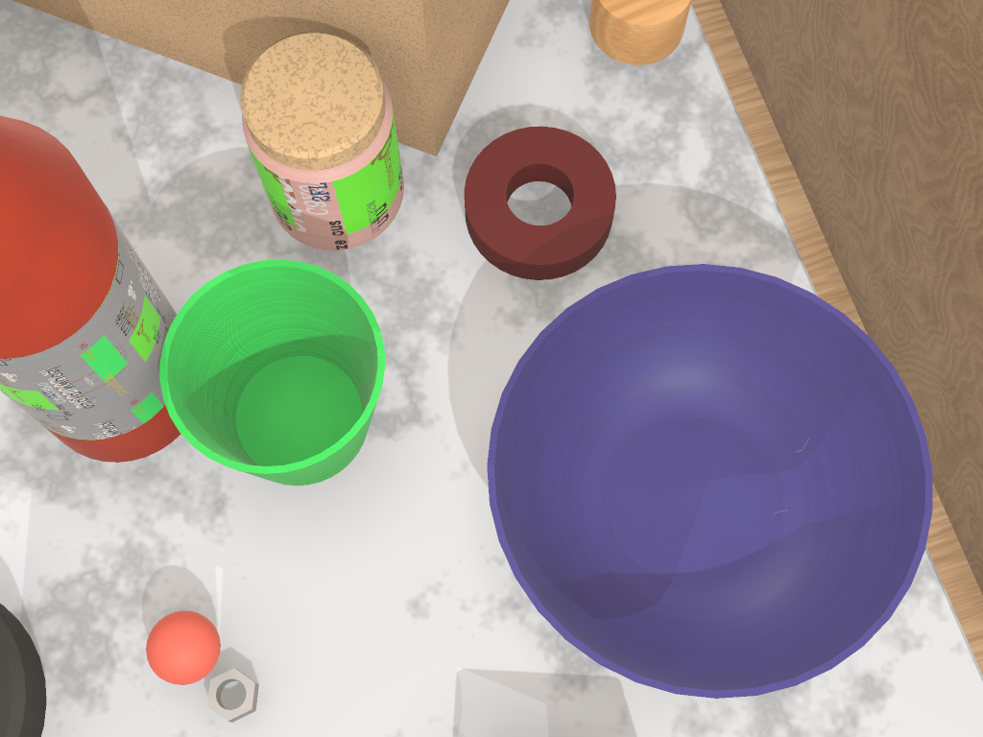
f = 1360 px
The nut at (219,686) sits 57.9 cm from the camera.
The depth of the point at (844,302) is 151.0 cm.
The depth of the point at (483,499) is 61.2 cm.
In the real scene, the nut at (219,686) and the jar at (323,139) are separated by 23.6 cm, point to point.
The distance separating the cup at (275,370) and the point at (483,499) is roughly 11.4 cm.
